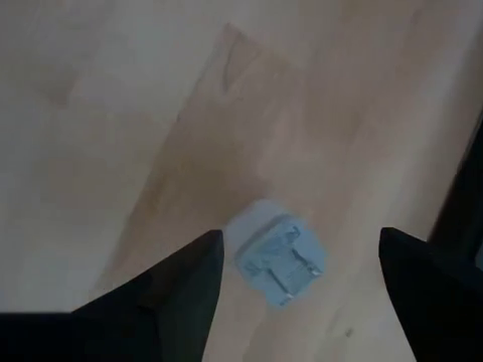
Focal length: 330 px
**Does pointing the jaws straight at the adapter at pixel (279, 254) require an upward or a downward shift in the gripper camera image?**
Down

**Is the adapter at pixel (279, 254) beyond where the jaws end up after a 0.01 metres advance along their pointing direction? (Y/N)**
Y

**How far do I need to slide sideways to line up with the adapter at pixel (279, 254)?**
Left: 0.006 metres

